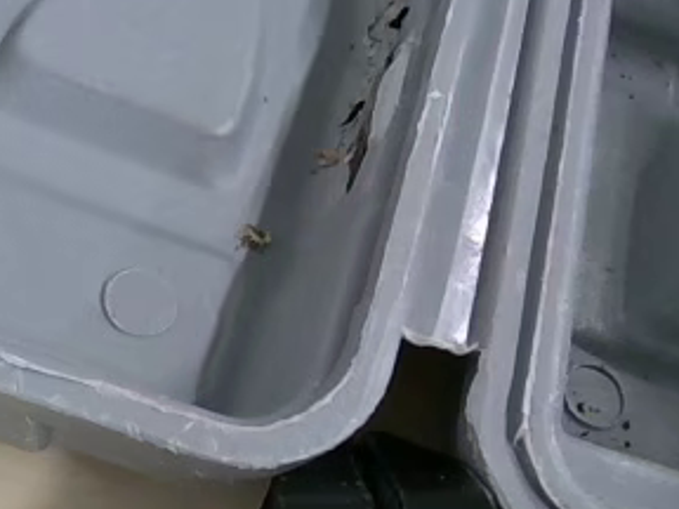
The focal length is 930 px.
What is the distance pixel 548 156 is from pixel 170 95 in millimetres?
44

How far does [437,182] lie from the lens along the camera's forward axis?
89 millimetres

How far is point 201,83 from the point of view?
0.112 metres

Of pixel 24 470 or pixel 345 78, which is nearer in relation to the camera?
pixel 24 470

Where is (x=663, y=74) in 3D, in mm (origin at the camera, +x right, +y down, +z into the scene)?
(45, -25, 136)

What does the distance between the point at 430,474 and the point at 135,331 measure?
0.125 feet

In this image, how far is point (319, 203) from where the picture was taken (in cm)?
10.6

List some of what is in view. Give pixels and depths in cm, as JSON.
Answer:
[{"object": "tool case", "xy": [227, 119], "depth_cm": 11.1}]

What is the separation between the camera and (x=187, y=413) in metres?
0.074

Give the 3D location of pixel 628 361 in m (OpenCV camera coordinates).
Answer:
(0.034, 0.013, 0.111)

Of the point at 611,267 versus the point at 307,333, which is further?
the point at 611,267

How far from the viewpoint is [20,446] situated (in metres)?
0.091

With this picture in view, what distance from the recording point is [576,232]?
0.091 metres

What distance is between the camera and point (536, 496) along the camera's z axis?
7.6 cm

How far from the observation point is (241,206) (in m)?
0.109

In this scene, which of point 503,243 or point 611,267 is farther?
point 611,267
